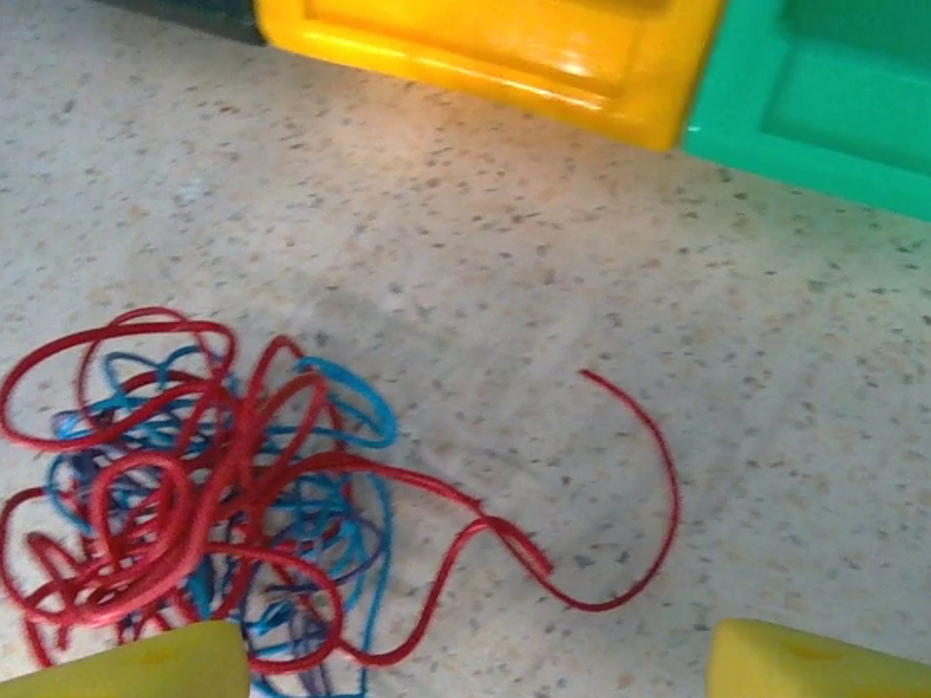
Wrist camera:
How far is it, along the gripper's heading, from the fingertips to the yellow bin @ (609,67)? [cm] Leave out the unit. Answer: 10.6
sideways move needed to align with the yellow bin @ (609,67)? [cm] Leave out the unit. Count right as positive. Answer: +3.2
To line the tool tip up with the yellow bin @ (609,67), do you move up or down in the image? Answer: up
